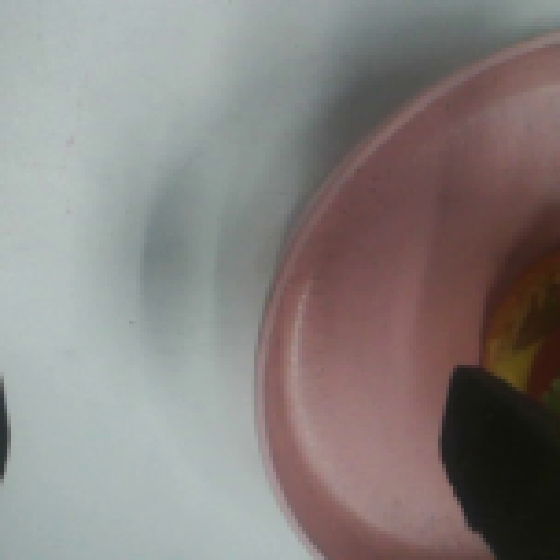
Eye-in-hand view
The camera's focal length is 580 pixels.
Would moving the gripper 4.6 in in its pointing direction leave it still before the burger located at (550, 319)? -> no
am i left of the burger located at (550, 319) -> yes
